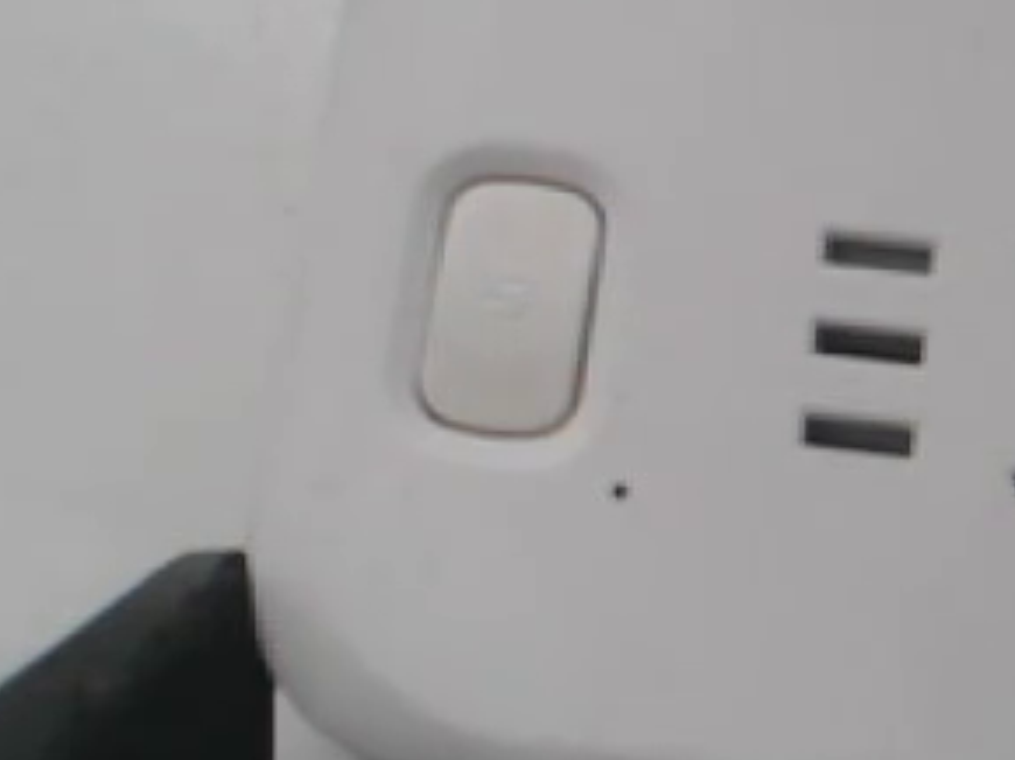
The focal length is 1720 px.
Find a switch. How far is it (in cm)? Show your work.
Location: (516, 288)
Opposite edges: (493, 431), (528, 185)
Apparent span = √((528 - 493)² + (431 - 185)²) = 248 px
True span ≈ 1.6 cm
Depth = focal length · true span / apparent span = 1720 · 1.6 / 248 = 11.1 cm
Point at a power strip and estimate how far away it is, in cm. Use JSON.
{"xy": [796, 439], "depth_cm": 10.9}
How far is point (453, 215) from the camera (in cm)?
11.4
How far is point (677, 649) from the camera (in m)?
0.11
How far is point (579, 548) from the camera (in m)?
0.11
